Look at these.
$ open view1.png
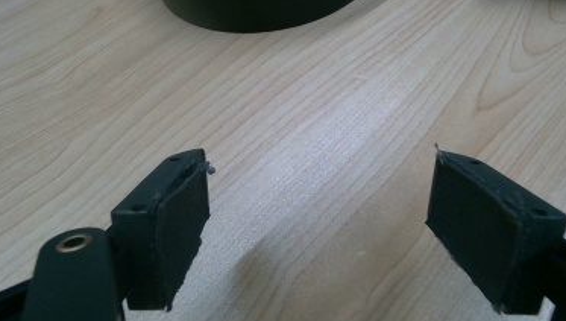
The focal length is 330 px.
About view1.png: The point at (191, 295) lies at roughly 5 in from the camera.
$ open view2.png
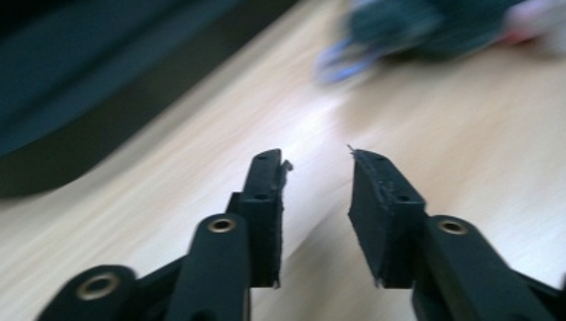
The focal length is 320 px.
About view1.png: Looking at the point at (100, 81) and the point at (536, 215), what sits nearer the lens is the point at (536, 215).
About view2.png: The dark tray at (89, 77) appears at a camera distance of 7 in.
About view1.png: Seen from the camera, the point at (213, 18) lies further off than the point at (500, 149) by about 2 in.
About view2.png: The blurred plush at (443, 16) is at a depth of 6 in.
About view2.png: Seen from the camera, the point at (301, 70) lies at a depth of 7 in.
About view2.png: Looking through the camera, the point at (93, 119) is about 6 in away.
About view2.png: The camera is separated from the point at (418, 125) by 6 in.
